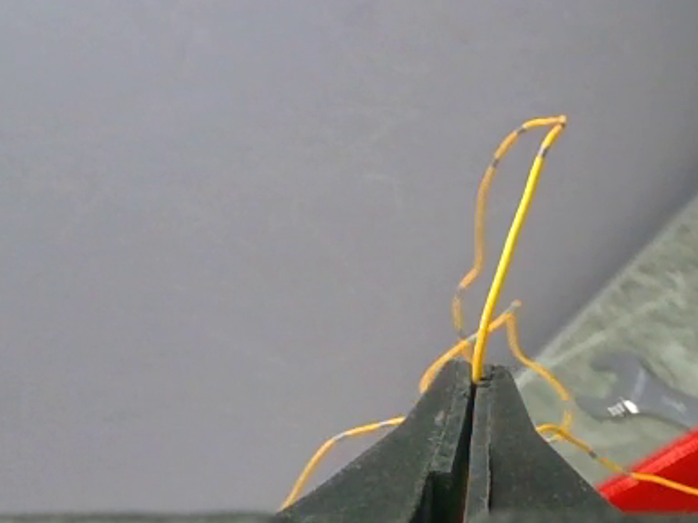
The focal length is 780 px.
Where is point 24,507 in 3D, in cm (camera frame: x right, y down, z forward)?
(-18.8, 14.6, 50.4)

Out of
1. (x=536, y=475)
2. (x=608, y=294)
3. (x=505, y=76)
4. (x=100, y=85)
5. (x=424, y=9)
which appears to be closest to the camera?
(x=536, y=475)

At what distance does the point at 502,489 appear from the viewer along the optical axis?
0.271 feet

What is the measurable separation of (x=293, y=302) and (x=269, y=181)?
0.08m

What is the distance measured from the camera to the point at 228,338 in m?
0.51

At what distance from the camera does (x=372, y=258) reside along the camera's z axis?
52.1cm

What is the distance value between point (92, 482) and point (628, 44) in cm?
45.4

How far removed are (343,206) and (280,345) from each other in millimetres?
99

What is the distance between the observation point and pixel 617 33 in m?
0.52

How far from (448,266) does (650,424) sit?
6.89 inches

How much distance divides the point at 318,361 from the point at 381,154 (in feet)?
0.47

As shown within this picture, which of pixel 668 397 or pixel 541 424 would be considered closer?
pixel 668 397

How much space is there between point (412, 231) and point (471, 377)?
1.296 ft

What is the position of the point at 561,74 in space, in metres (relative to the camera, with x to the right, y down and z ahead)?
(0.145, -0.128, 0.521)

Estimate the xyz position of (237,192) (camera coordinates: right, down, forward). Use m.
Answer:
(-0.062, -0.040, 0.478)

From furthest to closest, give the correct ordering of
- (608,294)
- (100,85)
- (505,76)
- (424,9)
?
(608,294) → (505,76) → (424,9) → (100,85)

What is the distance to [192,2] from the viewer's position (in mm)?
436

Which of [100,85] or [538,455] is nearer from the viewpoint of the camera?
[538,455]

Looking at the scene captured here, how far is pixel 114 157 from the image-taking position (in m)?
0.45

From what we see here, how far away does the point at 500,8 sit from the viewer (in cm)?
49.0

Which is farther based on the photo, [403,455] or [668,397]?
[668,397]

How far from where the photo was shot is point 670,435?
0.43m

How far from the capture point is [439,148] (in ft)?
1.67
